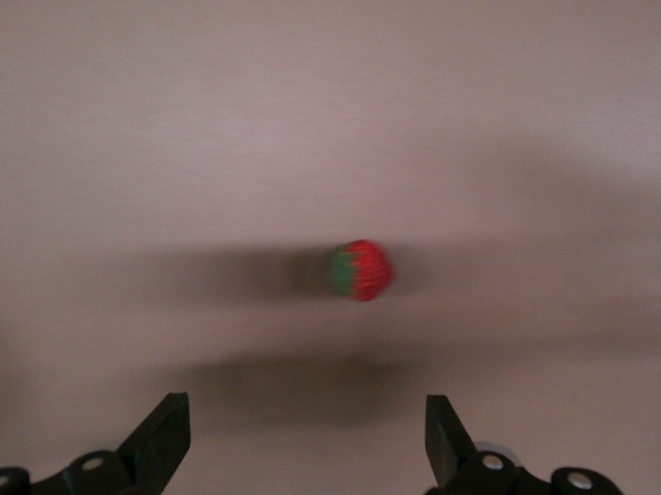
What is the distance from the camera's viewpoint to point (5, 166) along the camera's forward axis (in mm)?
193

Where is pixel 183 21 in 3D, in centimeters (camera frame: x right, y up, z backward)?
(-7.4, 11.4, -19.5)

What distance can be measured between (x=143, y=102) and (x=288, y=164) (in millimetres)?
78

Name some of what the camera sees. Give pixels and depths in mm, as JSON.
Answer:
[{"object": "berry", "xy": [360, 270], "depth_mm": 194}]

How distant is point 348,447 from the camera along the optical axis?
236 millimetres

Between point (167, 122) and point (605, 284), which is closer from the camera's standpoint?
point (167, 122)

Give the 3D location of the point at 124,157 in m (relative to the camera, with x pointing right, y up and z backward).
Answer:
(-0.105, 0.048, -0.200)

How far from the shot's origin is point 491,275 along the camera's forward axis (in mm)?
235

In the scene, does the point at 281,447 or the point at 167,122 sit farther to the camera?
the point at 281,447

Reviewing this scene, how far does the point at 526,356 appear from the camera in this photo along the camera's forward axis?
0.245m

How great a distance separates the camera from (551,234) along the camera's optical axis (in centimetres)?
23.7

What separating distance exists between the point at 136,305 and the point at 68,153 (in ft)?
0.273

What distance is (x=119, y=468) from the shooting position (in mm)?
101

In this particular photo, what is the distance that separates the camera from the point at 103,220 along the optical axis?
7.97 inches

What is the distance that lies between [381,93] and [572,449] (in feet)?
0.833

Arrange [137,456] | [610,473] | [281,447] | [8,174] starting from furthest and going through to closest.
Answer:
[610,473], [281,447], [8,174], [137,456]

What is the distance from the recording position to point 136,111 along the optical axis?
198 millimetres

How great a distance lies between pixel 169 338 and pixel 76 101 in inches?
5.02
